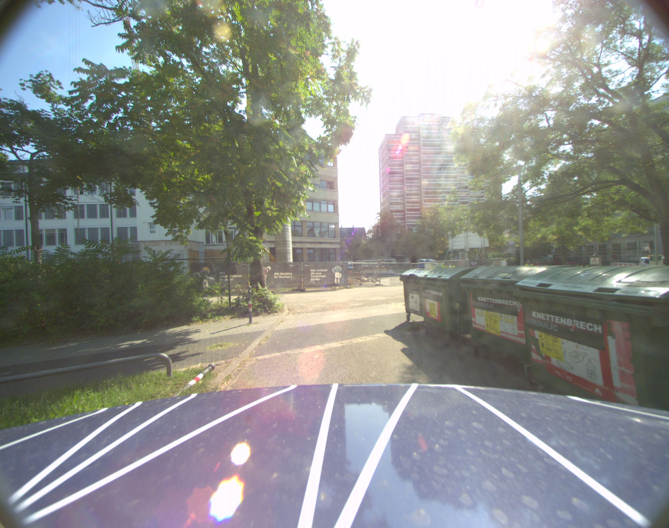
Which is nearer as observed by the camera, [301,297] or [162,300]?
[162,300]

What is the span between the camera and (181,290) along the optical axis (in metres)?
6.75

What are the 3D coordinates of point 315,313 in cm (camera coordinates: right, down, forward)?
(-77, 175, 877)

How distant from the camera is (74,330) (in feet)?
18.7

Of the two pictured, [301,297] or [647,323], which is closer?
[647,323]

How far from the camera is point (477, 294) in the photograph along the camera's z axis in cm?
346

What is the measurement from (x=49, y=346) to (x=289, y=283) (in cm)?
1135

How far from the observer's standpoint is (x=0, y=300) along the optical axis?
529 centimetres

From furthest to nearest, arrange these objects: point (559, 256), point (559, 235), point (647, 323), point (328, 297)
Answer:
point (559, 256) > point (559, 235) > point (328, 297) > point (647, 323)

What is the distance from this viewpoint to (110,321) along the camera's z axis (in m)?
5.64

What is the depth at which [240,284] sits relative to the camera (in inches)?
598

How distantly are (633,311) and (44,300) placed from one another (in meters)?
9.37

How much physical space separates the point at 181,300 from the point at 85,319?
241 centimetres

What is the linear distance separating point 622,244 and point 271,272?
54.1 m

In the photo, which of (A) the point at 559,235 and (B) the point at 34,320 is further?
(A) the point at 559,235

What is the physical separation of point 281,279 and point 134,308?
10.2 metres

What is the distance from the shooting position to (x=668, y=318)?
1.41 metres

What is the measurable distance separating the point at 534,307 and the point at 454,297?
156 centimetres

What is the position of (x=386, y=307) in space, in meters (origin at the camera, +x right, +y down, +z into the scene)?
(2.03, 1.66, 9.39)

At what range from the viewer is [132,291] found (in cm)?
613

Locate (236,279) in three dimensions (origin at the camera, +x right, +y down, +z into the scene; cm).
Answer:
(-638, 83, 1513)

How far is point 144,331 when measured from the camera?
6287 millimetres

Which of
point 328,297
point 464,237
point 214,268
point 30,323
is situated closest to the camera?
point 30,323
